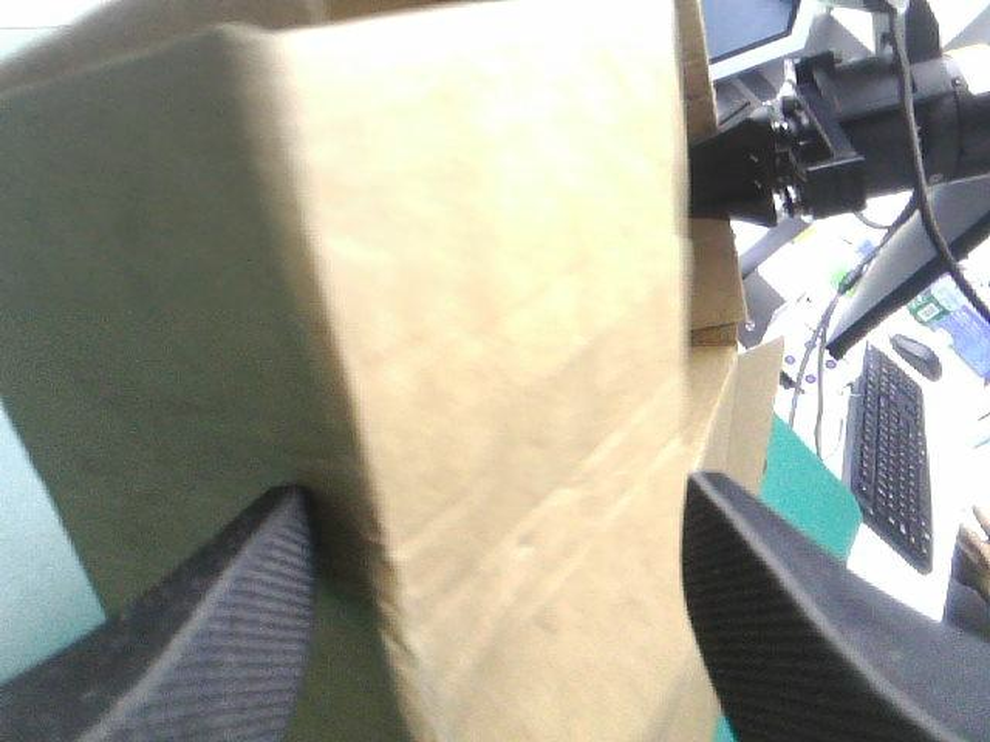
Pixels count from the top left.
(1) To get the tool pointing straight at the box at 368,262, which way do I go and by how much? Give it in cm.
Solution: Left: 1.8 cm, up: 4.3 cm.
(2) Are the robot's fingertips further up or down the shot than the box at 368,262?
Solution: Down.
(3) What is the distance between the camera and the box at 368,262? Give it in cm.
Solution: 10.8 cm.
